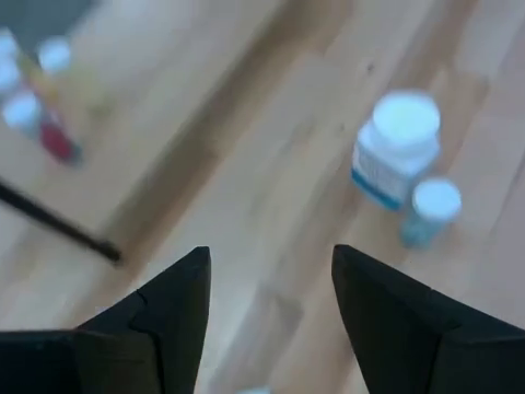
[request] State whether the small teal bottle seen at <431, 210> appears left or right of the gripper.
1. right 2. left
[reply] 1
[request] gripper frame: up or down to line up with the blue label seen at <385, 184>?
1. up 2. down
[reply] 2
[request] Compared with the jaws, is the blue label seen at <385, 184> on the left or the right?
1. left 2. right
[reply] 2
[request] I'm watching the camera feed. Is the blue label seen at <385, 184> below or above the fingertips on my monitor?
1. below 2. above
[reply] 2
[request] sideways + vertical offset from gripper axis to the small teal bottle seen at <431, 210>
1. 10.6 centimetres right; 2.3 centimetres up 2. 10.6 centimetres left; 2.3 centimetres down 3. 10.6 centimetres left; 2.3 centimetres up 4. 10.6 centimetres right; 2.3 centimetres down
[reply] 4
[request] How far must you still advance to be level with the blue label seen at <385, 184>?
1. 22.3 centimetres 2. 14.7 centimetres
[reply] 2
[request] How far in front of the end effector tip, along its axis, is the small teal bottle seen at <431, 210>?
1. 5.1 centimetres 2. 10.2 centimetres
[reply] 2
